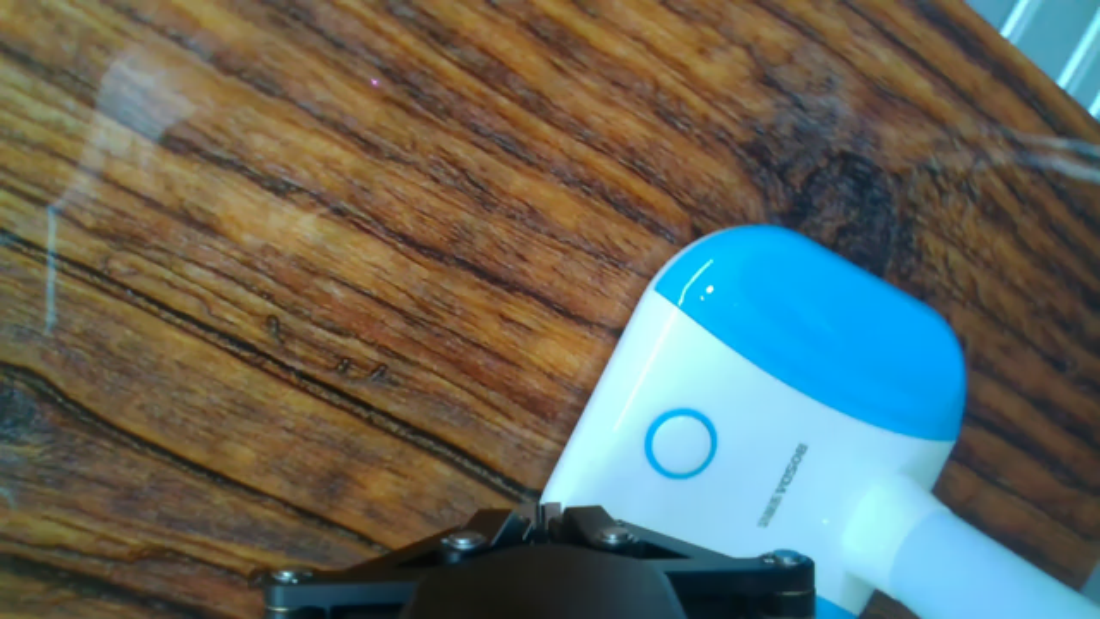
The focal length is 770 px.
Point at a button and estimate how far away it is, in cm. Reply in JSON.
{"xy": [681, 437], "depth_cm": 27.3}
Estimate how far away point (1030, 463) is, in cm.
37.2
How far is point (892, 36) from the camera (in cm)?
29.7
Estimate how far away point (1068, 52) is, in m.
0.325
